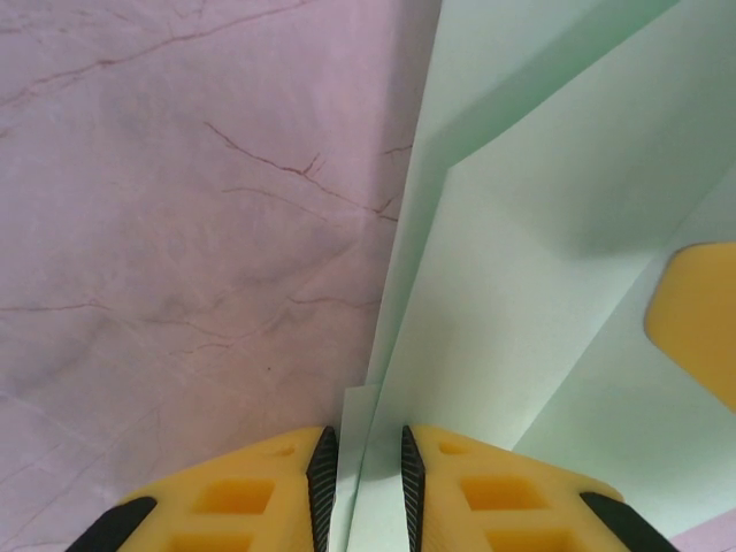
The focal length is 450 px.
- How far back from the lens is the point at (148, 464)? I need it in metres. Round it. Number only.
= 0.08
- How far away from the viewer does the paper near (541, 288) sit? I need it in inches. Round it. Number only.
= 3
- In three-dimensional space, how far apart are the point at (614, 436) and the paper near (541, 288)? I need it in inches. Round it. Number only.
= 2
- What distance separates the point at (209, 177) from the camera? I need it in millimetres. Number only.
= 69
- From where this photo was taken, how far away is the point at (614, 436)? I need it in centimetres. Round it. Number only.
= 11
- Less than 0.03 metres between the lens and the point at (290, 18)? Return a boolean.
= false
